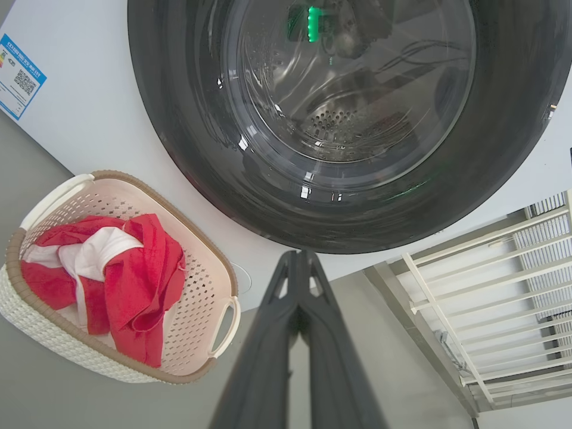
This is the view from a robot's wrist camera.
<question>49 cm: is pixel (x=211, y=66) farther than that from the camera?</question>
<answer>no</answer>
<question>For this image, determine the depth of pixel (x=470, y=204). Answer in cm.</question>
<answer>37.9 cm</answer>
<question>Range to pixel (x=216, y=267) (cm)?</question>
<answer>55.7 cm</answer>
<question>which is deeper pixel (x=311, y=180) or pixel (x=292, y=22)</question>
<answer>pixel (x=311, y=180)</answer>
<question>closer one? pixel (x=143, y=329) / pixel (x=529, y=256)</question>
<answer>pixel (x=143, y=329)</answer>
